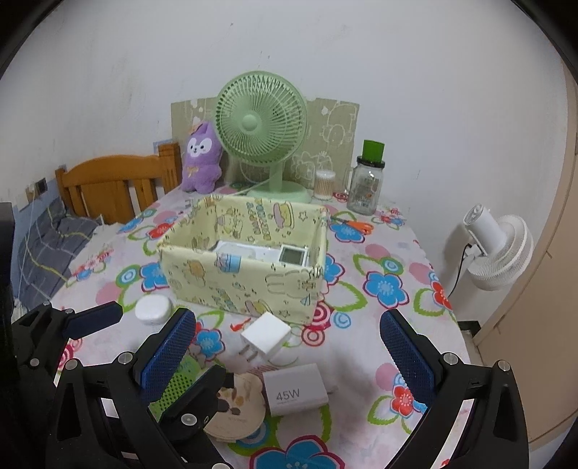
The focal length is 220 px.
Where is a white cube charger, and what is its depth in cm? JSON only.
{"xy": [266, 338], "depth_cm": 22.6}
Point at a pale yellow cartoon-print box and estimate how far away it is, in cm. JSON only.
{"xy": [249, 277], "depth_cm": 22.6}
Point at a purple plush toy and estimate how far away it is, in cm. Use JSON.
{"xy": [201, 157], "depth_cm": 55.7}
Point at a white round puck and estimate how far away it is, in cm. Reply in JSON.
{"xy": [152, 309], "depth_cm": 24.7}
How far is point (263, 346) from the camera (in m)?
0.217
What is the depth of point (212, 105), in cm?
55.2
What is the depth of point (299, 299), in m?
0.236
